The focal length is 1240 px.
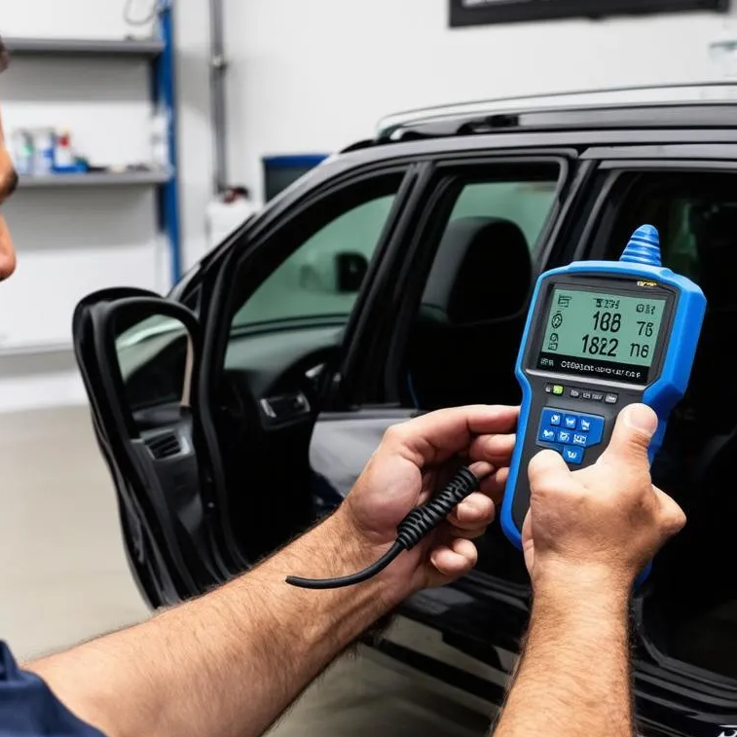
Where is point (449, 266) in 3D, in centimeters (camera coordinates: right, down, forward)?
(15, -19, 232)

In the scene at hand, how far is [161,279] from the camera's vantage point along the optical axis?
6.49 m

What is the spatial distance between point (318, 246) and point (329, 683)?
7.86 feet

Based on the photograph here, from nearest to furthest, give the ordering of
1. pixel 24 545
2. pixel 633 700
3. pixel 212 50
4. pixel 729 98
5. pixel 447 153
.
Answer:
pixel 633 700 < pixel 729 98 < pixel 447 153 < pixel 24 545 < pixel 212 50

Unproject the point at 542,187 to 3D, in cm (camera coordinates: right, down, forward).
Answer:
(58, -60, 414)

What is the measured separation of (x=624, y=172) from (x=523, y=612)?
0.65 metres

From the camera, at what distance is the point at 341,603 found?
4.54 feet

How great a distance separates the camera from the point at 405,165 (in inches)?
85.6

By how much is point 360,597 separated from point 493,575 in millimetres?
501

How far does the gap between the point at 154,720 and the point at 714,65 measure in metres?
3.07

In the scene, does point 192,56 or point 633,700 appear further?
point 192,56

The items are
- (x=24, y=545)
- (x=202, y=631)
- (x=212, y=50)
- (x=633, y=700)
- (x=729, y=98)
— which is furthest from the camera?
(x=212, y=50)

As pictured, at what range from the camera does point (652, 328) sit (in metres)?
1.19

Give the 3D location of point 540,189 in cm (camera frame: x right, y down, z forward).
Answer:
(57, -60, 416)

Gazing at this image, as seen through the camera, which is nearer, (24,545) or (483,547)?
(483,547)

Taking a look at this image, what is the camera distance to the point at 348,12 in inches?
216

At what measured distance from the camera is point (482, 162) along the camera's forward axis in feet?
6.61

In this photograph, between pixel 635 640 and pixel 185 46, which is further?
pixel 185 46

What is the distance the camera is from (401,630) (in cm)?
201

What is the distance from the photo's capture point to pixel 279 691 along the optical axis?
1.32 m

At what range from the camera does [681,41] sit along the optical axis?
4.01 metres

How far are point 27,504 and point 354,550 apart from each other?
310 cm

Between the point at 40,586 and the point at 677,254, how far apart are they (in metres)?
1.99
